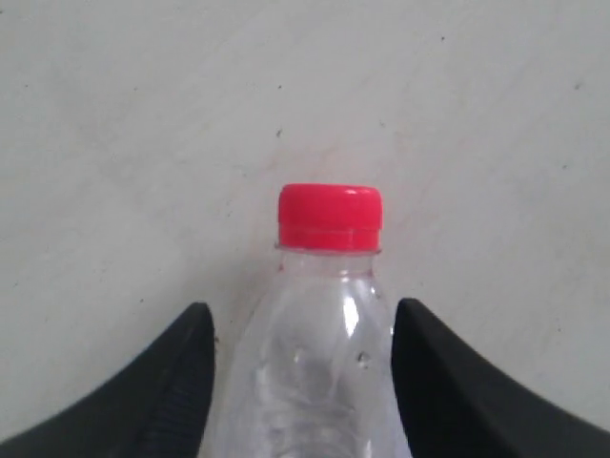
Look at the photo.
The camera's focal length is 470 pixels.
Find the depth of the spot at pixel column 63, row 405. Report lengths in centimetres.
19.4cm
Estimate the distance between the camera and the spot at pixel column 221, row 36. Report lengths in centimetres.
18.0cm
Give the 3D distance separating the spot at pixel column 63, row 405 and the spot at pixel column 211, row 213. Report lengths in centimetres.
10.1cm
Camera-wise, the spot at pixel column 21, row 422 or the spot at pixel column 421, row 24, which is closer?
the spot at pixel column 421, row 24
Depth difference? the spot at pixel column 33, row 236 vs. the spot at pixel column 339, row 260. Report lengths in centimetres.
3.4cm
